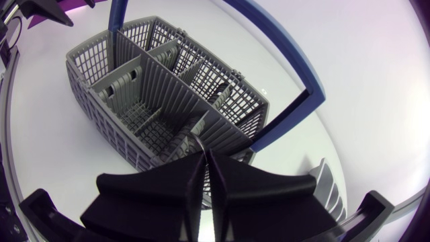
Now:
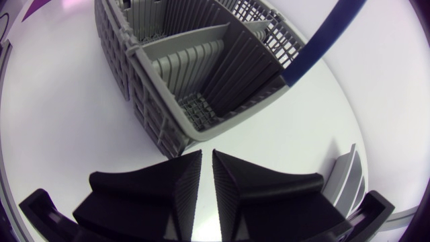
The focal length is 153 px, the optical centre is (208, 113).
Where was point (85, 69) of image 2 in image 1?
hidden
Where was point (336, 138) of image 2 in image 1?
[308, 154]
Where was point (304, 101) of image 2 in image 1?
hidden
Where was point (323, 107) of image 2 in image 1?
[296, 130]
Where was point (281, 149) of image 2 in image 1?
[261, 164]
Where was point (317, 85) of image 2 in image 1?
hidden
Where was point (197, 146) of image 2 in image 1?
hidden
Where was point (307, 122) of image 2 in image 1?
[282, 144]
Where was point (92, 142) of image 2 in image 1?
[124, 160]
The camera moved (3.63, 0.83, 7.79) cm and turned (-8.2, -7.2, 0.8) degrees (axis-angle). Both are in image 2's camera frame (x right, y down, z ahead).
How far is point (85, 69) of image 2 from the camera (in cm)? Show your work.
Same point in image 1: hidden, so can't triangulate
Depth ≈ 15.8 cm
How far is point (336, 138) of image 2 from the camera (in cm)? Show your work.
Same point in image 1: (308, 154)
Lens distortion: too large to triangulate
Depth ≈ 27.8 cm
